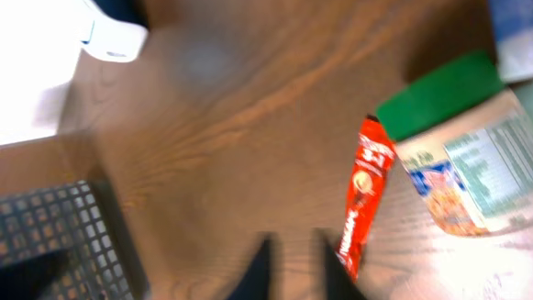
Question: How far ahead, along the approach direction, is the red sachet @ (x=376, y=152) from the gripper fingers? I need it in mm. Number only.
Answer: 140

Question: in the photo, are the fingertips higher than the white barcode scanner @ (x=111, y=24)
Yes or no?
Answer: No

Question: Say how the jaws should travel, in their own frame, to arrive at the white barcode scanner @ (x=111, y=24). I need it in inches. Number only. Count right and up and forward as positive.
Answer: -9.2, 2.2, 13.3

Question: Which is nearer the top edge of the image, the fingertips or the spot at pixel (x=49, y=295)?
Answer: The fingertips

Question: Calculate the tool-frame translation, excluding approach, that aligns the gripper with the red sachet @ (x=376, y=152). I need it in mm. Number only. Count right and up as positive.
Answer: 67, -31

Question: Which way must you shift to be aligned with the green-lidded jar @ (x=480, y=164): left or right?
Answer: right

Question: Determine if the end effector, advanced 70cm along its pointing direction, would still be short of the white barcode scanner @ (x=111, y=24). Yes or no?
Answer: No

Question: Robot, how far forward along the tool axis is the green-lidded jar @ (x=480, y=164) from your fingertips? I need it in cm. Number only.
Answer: 5.0

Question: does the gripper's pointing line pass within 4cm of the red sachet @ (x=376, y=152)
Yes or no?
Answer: No

